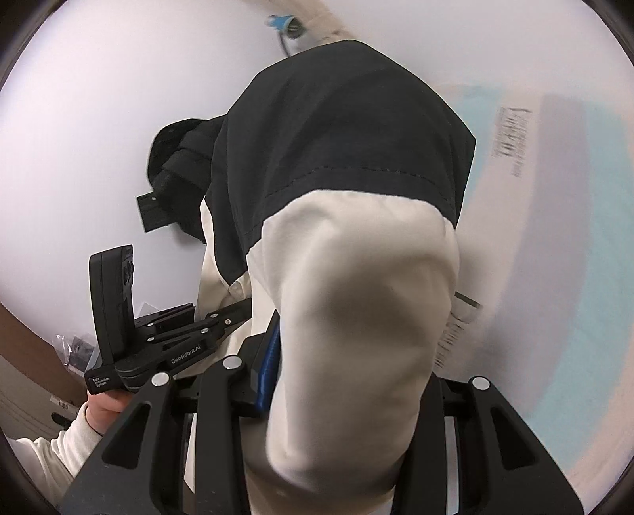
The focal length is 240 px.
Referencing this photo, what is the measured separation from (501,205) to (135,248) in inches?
44.94

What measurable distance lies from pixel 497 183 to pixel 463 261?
8.26 inches

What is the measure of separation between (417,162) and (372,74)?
0.041 metres

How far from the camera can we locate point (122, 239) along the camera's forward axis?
692mm

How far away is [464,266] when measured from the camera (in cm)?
41.2

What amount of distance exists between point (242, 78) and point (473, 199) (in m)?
0.927

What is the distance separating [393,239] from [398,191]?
14 mm

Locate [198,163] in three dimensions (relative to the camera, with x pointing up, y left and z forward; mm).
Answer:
(283, 373, 619)

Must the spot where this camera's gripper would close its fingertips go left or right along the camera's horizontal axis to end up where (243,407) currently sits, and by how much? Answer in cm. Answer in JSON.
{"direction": "left", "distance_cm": 2.6}

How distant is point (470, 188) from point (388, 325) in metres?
0.557

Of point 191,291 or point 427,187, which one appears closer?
point 427,187

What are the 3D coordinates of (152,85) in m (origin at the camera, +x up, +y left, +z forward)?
(0.665, 0.657, 0.577)

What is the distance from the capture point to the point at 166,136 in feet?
2.141

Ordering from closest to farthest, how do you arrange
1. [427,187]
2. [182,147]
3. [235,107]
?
[427,187], [235,107], [182,147]

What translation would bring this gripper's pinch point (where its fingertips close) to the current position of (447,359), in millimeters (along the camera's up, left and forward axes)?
(-133, -208, 221)

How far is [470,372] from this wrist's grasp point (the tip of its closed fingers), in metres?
0.331

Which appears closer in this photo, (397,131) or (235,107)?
(397,131)

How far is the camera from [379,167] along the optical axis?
0.063 metres

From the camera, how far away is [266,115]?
0.276 ft

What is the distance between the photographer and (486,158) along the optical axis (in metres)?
0.466

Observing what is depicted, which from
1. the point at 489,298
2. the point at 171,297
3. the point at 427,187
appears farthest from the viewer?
the point at 171,297

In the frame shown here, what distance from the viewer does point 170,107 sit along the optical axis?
25.66 inches

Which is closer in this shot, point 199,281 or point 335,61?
point 335,61

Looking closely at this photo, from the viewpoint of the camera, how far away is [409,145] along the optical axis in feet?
0.208

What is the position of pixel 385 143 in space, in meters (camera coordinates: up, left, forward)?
(0.034, -0.018, 0.064)

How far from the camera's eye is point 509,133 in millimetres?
426

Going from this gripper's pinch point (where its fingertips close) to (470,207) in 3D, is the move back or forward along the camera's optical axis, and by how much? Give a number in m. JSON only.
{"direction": "forward", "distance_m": 0.328}
